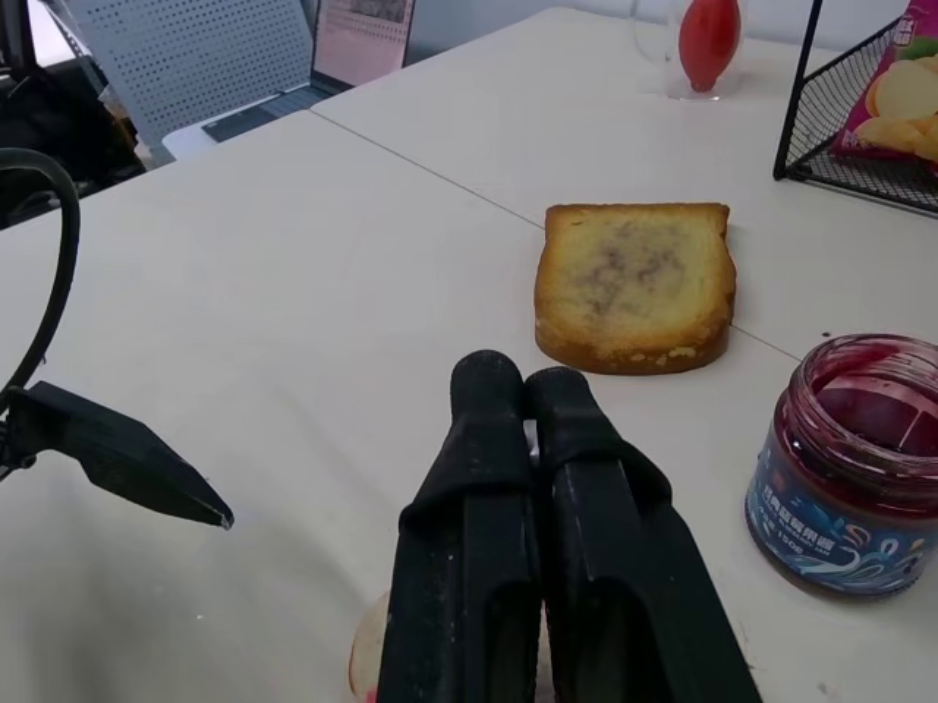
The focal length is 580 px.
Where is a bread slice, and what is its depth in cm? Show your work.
Pixel: (636, 279)
Edges: (535, 289), (735, 289)
Span in pixels = 735 - 535 = 200 px
Physical span: about 10.2 cm
Distance = focal length * physical span / span in pixels = 580 * 10.2 / 200 = 29.6 cm
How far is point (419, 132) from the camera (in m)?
0.55
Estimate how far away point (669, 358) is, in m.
0.28
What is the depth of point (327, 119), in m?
0.61
